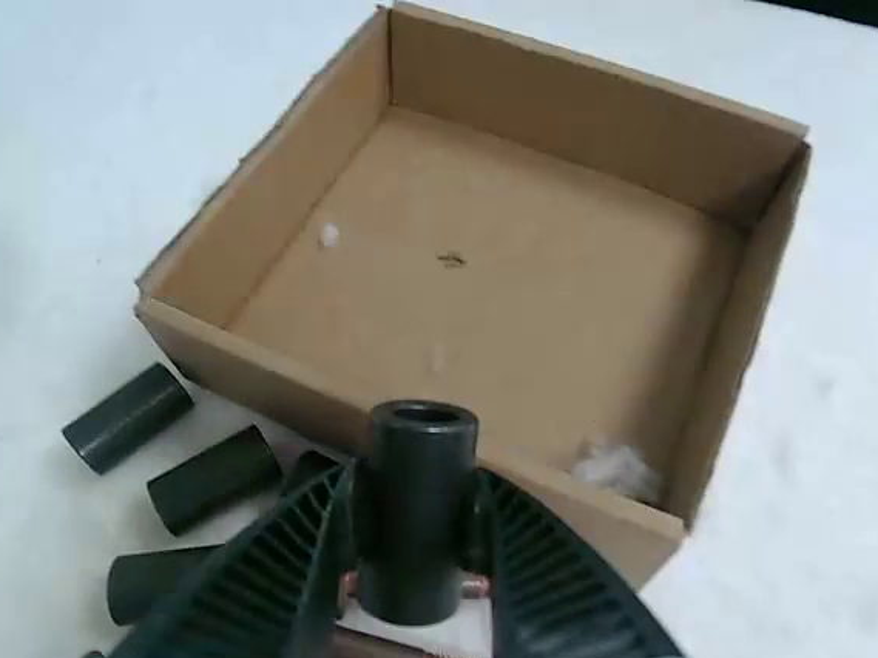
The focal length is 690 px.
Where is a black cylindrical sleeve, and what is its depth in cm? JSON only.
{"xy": [418, 448], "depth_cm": 11.9}
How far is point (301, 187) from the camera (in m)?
0.254
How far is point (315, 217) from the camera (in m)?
0.266
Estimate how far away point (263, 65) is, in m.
0.325
